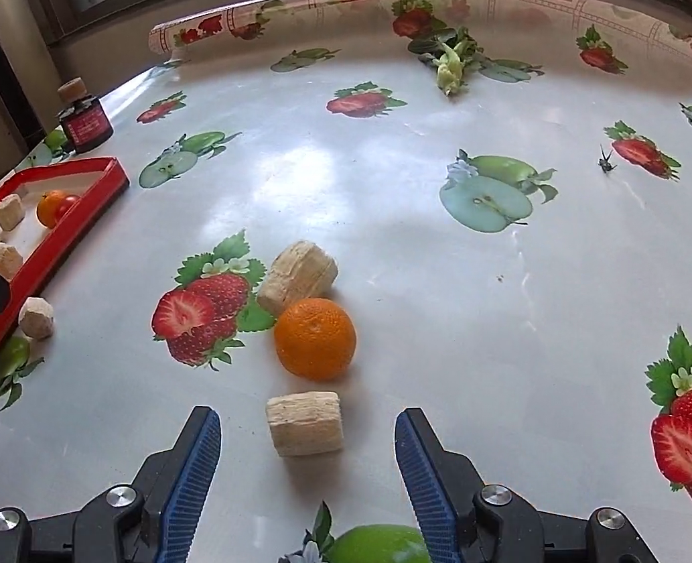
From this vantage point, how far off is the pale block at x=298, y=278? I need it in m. 0.190m.
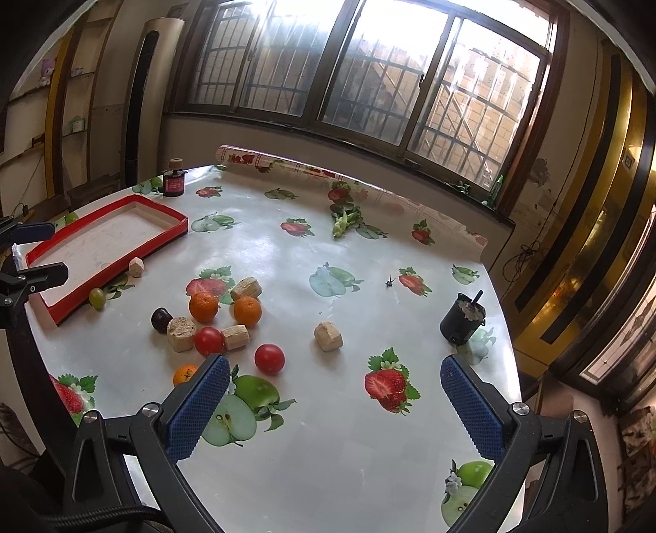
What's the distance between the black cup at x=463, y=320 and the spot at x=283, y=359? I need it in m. 0.269m.
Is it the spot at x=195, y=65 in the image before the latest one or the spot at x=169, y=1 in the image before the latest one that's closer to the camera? The spot at x=195, y=65 in the image before the latest one.
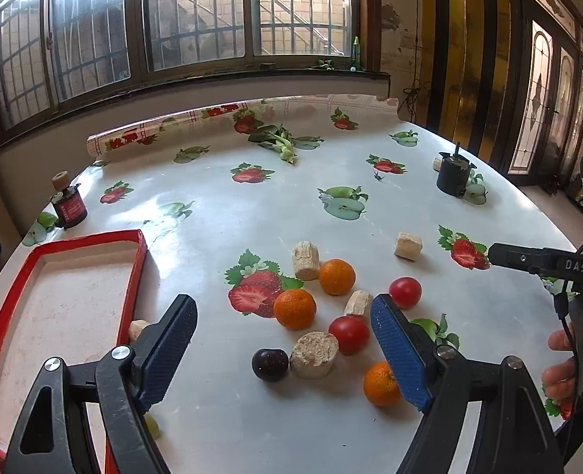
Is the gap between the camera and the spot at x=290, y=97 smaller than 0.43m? No.
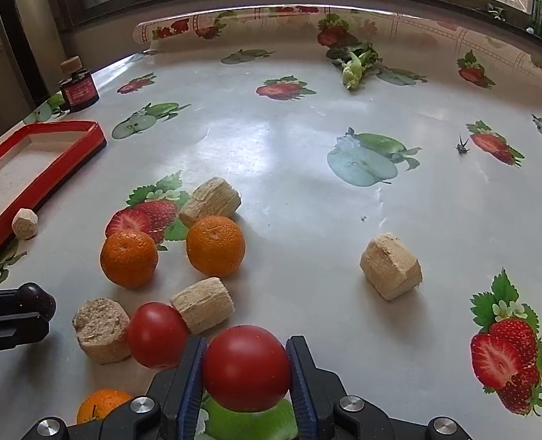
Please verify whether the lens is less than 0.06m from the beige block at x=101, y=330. No.
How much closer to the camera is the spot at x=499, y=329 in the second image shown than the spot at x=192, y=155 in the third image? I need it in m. 0.166m.
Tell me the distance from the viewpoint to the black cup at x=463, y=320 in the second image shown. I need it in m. 0.347m.
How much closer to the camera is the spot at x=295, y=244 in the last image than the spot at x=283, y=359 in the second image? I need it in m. 0.048m.
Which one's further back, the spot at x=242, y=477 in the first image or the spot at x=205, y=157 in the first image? The spot at x=205, y=157 in the first image.
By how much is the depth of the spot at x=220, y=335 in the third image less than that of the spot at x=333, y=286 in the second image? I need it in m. 0.182m.
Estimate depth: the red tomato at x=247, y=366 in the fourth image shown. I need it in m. 0.096m.
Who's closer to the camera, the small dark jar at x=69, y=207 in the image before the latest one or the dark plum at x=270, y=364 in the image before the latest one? The dark plum.
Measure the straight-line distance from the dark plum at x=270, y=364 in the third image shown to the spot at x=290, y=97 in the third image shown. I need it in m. 0.620m.
